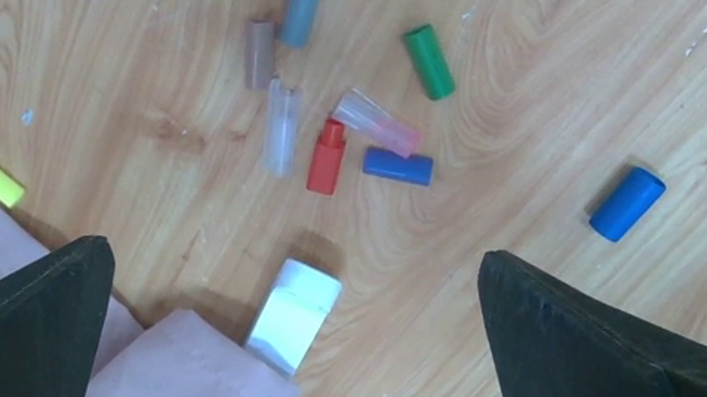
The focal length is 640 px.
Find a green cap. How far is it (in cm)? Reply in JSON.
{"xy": [420, 37], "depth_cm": 25.9}
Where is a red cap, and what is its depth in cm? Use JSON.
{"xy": [328, 151], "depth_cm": 28.6}
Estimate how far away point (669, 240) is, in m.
0.280
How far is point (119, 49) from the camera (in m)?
0.300
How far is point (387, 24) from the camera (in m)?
0.270
